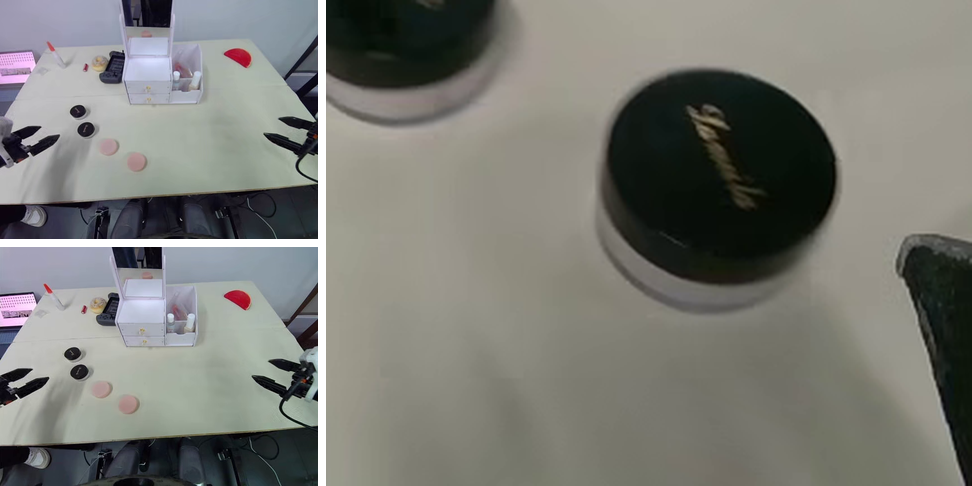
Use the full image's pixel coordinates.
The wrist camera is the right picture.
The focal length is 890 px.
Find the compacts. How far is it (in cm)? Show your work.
Position in the image: (713, 179)
Opposite edges: (606, 171), (836, 185)
Size in the image = √((836 − 606)² + (185 − 171)²) = 230 px
Actual size ≈ 5.1 cm
Depth = focal length × actual size / size in the image = 890 × 5.1 / 230 = 19.7 cm
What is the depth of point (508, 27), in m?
0.26
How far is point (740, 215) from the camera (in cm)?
19.0
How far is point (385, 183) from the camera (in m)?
0.23
